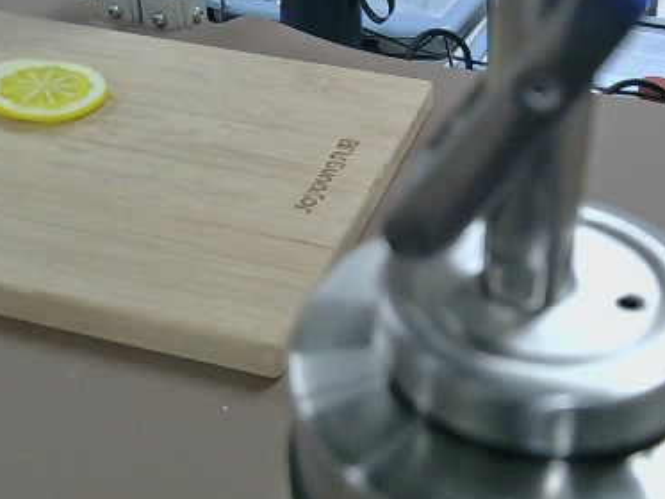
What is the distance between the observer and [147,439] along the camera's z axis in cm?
28.9

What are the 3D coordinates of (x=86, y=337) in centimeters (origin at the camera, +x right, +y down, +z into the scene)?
(-9.4, 3.4, 33.0)

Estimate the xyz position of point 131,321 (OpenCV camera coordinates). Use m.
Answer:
(-0.075, 0.027, 0.320)

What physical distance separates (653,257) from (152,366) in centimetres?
20.5

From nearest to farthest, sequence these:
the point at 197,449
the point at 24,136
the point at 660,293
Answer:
the point at 660,293 < the point at 197,449 < the point at 24,136

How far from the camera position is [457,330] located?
15.4 cm

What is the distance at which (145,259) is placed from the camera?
34.4 cm

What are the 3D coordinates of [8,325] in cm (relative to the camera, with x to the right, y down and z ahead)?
(-12.6, 3.0, 33.6)

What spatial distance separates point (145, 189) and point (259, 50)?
18.1 cm

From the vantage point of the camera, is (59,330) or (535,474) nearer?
(535,474)

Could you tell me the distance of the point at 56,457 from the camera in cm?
28.3

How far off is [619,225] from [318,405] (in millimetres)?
77

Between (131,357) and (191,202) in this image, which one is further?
(191,202)

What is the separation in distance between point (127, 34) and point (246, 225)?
8.90 inches

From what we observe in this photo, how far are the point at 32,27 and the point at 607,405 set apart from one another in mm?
490

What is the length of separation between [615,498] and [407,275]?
5.8 centimetres

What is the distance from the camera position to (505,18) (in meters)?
0.133

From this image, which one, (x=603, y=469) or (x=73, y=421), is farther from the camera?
(x=73, y=421)

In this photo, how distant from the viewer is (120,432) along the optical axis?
0.291 metres

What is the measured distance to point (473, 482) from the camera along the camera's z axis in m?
0.146

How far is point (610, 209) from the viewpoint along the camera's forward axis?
399 millimetres

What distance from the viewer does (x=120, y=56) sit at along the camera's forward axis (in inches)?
19.88

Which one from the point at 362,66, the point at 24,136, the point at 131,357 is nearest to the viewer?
the point at 131,357
